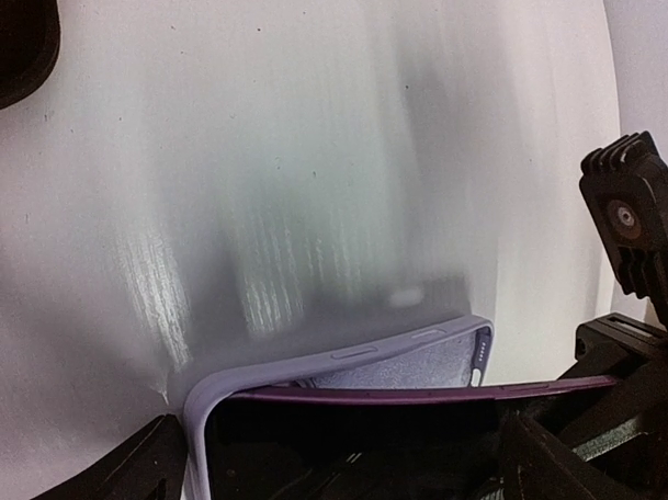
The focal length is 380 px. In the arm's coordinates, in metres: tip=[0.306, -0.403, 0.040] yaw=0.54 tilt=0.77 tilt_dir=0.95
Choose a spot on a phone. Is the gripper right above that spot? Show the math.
Phone: pixel (296, 453)
Where the gripper would land: (331, 437)
Gap right in the picture ~ -0.008 m
Gap up in the picture ~ -0.005 m
Picture right, in the arm's axes = (cos(yaw), sin(yaw)) = (cos(0.54), sin(0.54)) = (0.858, 0.514)
Picture up, in the arm's axes = (-sin(yaw), cos(yaw)) = (-0.514, 0.858)
Move = gap right * picture right + gap up * picture up = -0.008 * (0.858, 0.514) + (-0.005) * (-0.514, 0.858) = (-0.004, -0.008) m
New position = tip + move = (0.306, -0.403) + (-0.004, -0.008) = (0.302, -0.411) m
Length of the move = sqrt((-0.004)**2 + (-0.008)**2) = 0.009 m
Lined up (within 0.02 m)? 0.009 < 0.02, so yes
